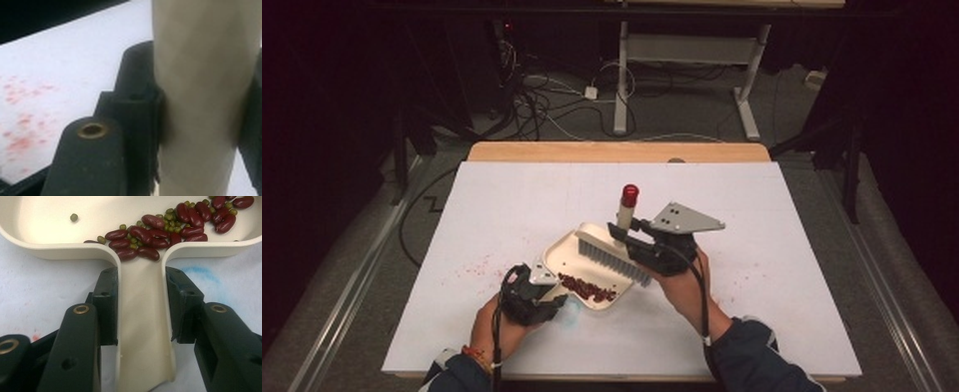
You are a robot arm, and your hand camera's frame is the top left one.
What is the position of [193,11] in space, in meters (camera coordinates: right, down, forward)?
(0.012, -0.016, 0.067)

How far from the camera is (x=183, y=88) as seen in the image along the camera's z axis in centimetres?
8.1

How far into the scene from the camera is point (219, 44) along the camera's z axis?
0.234 ft

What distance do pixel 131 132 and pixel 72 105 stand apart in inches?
11.69

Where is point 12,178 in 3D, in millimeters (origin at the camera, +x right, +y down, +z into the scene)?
(-92, 62, 306)

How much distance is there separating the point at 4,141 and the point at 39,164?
0.157 ft

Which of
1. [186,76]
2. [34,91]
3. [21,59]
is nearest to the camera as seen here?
[186,76]

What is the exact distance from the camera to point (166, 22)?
0.240 ft

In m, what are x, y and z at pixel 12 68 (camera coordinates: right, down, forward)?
(-0.134, -0.035, 0.432)

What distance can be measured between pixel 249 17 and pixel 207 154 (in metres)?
0.039

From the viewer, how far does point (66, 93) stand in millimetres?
387

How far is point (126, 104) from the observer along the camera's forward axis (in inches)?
3.06

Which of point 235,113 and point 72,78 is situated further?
point 72,78

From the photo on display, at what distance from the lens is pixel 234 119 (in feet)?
0.287

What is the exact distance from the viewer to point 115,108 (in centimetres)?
7.9

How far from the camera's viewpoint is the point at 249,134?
0.284 feet

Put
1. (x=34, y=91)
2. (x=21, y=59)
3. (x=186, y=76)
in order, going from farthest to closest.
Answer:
1. (x=21, y=59)
2. (x=34, y=91)
3. (x=186, y=76)

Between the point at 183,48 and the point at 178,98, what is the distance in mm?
14

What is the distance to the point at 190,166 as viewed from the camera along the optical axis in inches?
3.82

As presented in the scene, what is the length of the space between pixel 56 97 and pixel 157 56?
31.2 centimetres
